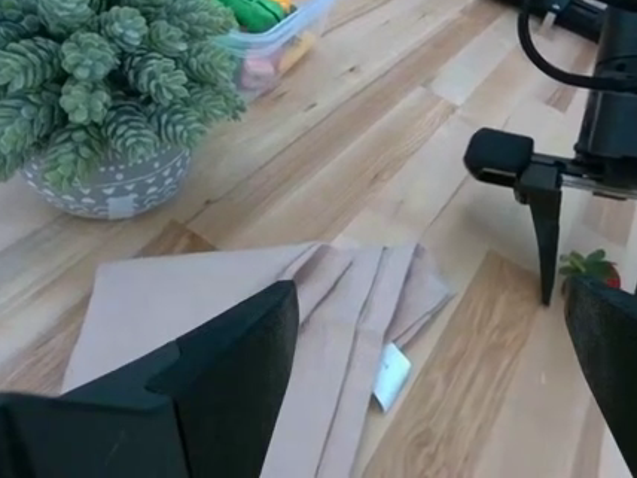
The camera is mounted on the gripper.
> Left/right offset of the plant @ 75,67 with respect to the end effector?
left 136 mm
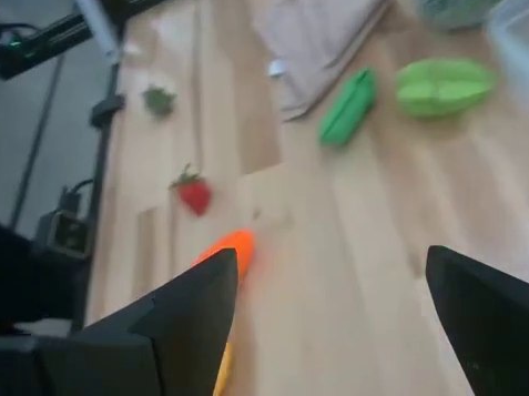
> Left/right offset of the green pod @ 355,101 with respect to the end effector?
right 42 mm
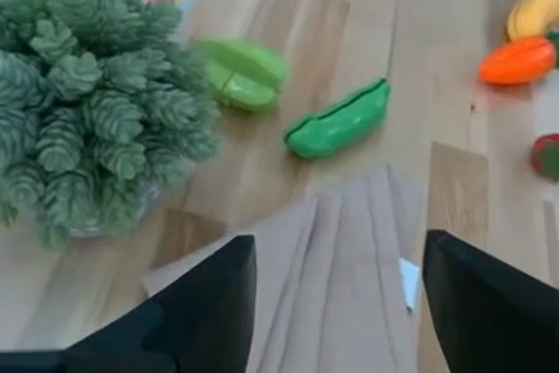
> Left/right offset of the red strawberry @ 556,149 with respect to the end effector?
right 188 mm
